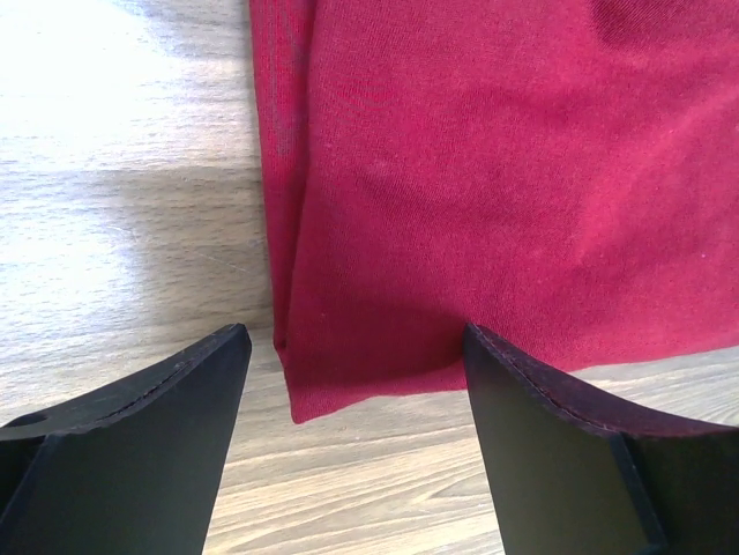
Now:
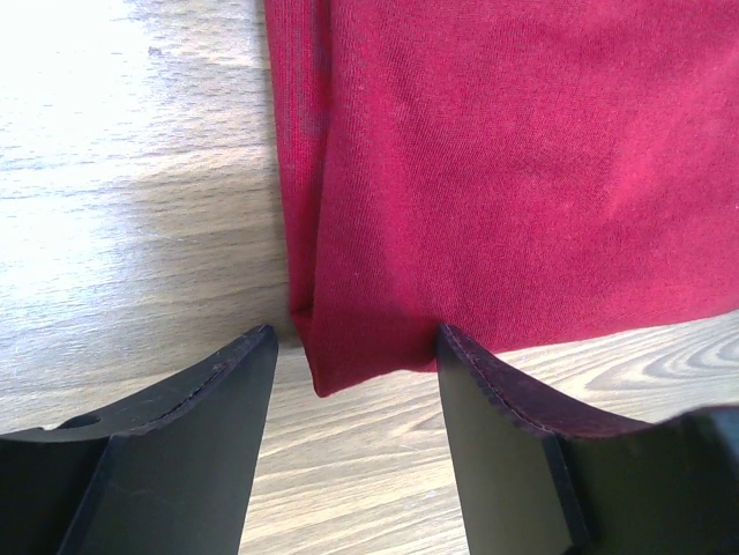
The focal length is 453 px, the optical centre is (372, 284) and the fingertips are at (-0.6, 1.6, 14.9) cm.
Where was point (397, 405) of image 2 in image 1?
[419, 479]
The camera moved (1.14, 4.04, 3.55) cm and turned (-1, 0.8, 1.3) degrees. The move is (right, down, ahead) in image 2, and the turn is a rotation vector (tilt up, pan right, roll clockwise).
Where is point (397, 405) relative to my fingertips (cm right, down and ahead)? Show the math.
In image 1: (419, 479)
Lens distortion: small
Without the rotation = (419, 479) rotated by (1, -0.8, -1.3) degrees = (417, 468)
Disparity in y = 468 - 405 = 63 px
Pixels from centre = 468 - 284 = 184 px
Depth = (focal length · move down - pixels from centre · move ahead) / disparity = (453 · 4.04 - 184 · 3.55) / 63 = (1830.12 - 653.2) / 63 = 1176.92 / 63 = 18.7 cm
Right of the camera = (x - centre x) · depth / focal length = (397 - 372) · 18.7 / 453 = 1.0 cm
Down from the camera = (y - centre y) · depth / focal length = (405 - 284) · 18.7 / 453 = 5.0 cm
Offset = (right, down, depth) - fingertips = (1.0, 5.0, 18.7) - (-0.6, 1.6, 14.9) = (1.6, 3.4, 3.8) cm
Would closing now pinch that exact spot? no
